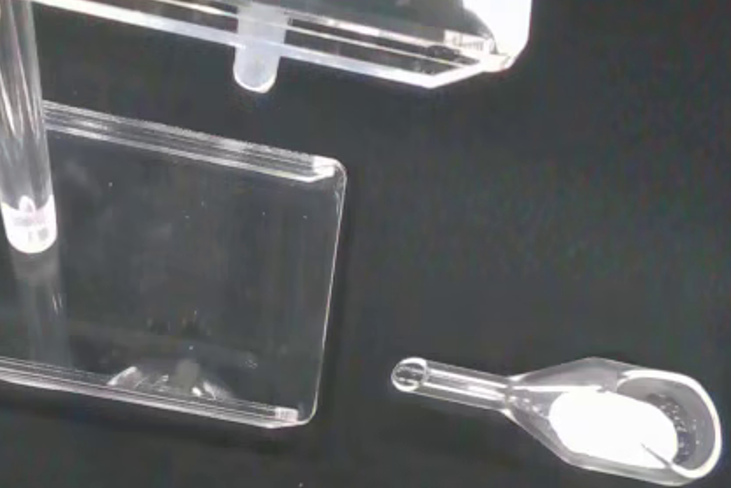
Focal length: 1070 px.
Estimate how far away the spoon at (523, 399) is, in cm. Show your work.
Physical size ≈ 10.8 cm
Opposite edges: (391, 373), (721, 439)
Apparent size = √((721 - 391)² + (439 - 373)²) = 337 px
Depth = focal length · physical size / apparent size = 1070 · 10.8 / 337 = 34.3 cm
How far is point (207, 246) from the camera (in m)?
0.357
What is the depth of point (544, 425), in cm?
35.0
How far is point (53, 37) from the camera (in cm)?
37.6
